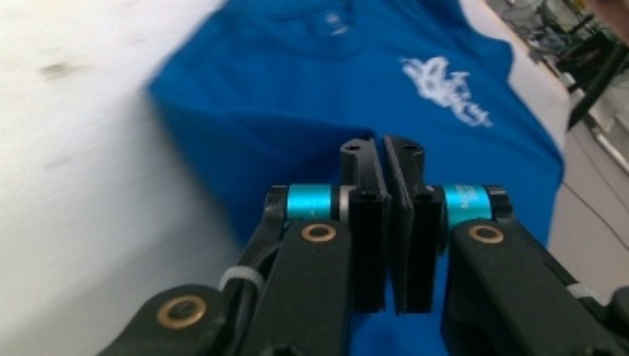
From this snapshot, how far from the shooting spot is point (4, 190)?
142 millimetres

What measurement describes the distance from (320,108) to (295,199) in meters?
0.155

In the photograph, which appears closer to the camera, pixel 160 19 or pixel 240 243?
pixel 240 243

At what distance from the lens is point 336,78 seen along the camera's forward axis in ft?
0.857

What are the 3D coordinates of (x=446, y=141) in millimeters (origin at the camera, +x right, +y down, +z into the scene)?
(98, -27, 292)

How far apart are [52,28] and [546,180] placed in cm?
36.6

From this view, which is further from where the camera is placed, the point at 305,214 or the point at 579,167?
the point at 579,167

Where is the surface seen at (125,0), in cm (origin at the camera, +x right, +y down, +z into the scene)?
(-9.6, -9.1, 20.9)

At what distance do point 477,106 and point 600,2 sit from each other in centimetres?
19.4

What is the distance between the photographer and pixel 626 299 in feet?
0.183

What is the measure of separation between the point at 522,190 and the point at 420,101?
0.111 metres

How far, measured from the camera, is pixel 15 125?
0.153 m

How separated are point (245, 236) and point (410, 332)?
9.2 cm

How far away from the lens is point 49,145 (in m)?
0.156

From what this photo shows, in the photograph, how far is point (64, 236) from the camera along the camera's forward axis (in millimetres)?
143

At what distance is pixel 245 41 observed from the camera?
0.230m

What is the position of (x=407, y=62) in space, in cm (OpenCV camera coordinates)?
(7.6, -9.5, 32.2)

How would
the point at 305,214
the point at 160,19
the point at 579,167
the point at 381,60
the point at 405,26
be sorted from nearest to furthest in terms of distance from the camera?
the point at 305,214, the point at 160,19, the point at 381,60, the point at 405,26, the point at 579,167

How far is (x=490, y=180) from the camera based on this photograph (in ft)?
0.974

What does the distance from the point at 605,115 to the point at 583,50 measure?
26.82 inches

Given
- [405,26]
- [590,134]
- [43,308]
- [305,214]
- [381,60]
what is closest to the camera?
[305,214]

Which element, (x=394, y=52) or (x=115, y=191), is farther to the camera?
(x=394, y=52)

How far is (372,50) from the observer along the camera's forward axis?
0.987ft
